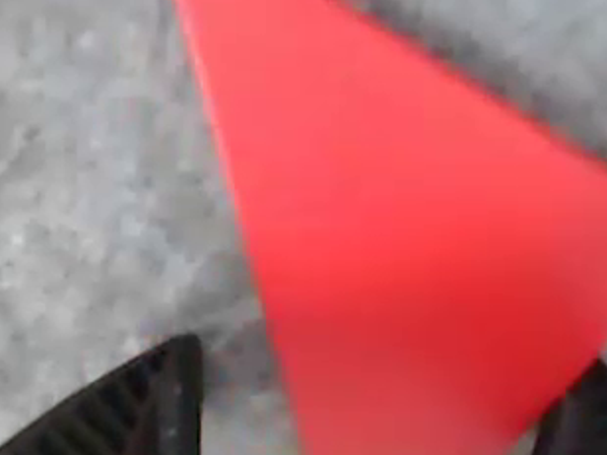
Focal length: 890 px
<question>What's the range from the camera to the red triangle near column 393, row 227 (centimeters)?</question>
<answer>9.7</answer>
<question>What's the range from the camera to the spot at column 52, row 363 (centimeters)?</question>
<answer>11.4</answer>
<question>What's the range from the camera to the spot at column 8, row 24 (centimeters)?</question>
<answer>9.3</answer>
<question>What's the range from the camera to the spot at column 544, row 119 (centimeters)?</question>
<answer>10.1</answer>
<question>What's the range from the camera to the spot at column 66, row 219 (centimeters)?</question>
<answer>10.4</answer>
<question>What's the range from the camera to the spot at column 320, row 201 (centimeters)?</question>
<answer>9.6</answer>
